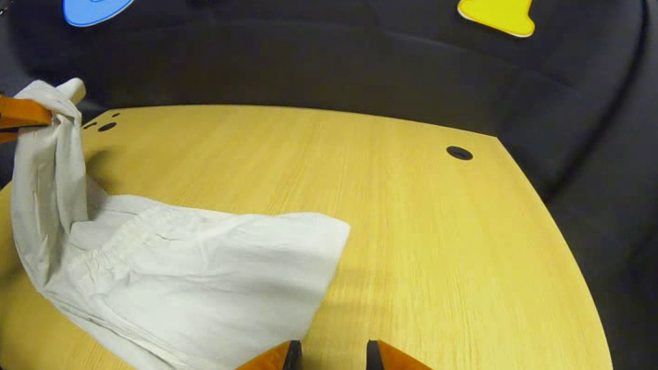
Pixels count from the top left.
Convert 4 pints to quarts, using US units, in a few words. 2 quarts
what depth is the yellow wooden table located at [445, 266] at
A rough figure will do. 31 cm
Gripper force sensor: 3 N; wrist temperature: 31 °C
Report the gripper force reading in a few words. 3 N
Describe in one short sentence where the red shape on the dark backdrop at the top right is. The shape at the top right of the dark backdrop is yellow, not red.
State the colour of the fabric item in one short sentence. The fabric item is white.
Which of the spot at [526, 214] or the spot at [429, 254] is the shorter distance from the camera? the spot at [429, 254]
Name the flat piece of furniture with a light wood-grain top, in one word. Table
